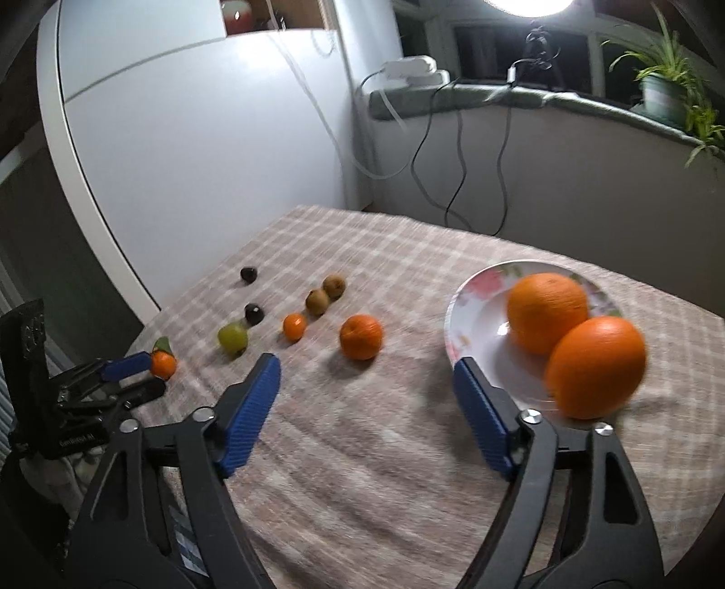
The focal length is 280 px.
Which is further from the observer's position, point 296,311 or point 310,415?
point 296,311

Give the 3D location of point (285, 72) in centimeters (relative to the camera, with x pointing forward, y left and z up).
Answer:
(43.8, 16.4, 44.3)

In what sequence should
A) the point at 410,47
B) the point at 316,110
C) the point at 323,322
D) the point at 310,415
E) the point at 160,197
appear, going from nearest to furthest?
the point at 310,415 < the point at 323,322 < the point at 160,197 < the point at 316,110 < the point at 410,47

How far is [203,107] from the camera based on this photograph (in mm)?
343

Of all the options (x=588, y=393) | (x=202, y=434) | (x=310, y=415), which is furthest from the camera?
(x=310, y=415)

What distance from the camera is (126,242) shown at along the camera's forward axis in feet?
1.027

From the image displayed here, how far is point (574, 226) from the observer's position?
0.481m

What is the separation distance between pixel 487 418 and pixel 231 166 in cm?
52.4

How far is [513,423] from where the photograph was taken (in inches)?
2.65

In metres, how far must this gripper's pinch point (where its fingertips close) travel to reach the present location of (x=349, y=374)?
0.115

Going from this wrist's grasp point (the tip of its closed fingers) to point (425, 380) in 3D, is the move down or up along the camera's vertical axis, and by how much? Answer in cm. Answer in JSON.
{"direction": "down", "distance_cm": 4.1}

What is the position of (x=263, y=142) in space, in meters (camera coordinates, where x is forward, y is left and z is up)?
(0.469, 0.196, 0.281)

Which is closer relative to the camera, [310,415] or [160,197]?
[310,415]

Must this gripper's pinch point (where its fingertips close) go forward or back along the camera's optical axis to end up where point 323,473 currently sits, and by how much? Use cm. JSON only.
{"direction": "forward", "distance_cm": 3.8}

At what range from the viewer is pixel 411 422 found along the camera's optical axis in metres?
0.189

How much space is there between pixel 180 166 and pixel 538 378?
54.5 centimetres

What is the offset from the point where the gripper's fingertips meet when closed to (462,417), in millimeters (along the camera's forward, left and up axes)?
(54, -72, -62)

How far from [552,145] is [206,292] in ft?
2.240

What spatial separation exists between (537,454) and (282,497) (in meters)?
0.183

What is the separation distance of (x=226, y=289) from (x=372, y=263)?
0.702ft

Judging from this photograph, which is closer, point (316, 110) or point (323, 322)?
point (323, 322)

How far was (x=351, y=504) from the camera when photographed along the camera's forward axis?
147mm

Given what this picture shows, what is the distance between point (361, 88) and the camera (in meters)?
0.594

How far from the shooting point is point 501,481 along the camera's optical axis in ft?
0.447

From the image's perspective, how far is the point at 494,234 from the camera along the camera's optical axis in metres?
0.637

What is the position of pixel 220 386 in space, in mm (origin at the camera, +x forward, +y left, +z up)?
(243, 145, -101)

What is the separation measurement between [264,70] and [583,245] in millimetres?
774
